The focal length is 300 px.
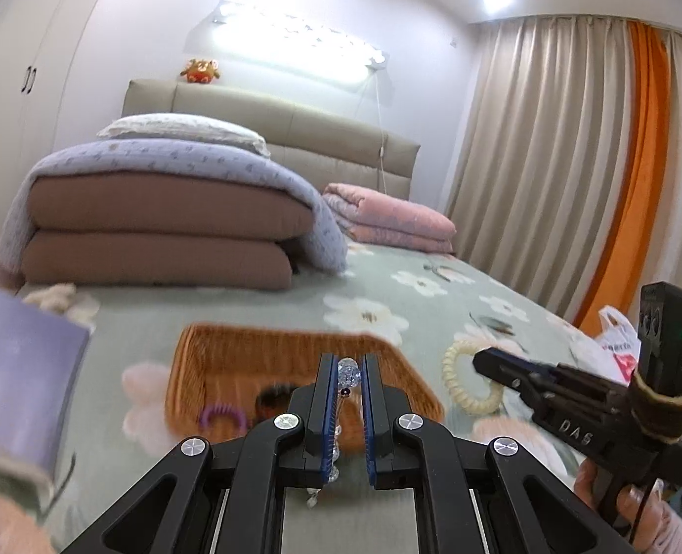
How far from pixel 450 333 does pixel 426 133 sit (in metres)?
1.946

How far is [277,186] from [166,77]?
1.440 m

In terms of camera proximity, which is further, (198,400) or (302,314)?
(302,314)

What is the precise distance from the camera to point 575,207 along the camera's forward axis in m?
1.381

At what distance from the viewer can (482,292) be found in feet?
3.518

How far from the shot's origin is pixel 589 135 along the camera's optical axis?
1227 millimetres

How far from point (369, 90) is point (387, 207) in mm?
1072

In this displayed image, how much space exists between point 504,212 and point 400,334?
1.689 m

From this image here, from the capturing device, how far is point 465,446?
70 millimetres

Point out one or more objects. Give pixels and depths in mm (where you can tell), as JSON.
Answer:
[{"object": "brown wicker basket", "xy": [239, 349], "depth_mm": 373}, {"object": "lilac book", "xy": [17, 379]}, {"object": "hair tie", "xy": [462, 379]}, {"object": "white plastic bag", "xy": [620, 339]}, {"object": "clear crystal bead bracelet", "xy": [348, 373]}]

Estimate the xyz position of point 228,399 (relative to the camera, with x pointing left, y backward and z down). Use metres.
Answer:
(0.133, -0.320, 0.142)

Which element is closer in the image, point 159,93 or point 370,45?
point 159,93

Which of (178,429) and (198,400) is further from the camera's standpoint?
(198,400)

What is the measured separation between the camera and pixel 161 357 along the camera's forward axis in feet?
1.183

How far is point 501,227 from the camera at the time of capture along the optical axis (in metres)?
1.888

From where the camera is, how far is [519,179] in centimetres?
174.1

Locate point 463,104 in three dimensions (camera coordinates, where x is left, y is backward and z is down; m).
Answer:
(-1.022, -2.130, -1.470)

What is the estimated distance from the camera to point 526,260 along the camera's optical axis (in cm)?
167.2
